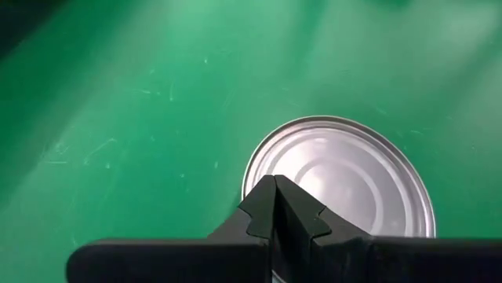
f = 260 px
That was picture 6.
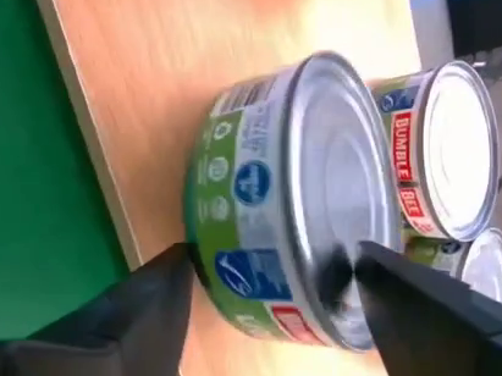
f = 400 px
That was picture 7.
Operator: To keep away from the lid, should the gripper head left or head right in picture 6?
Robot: left
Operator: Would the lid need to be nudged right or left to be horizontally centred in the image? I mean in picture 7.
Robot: left
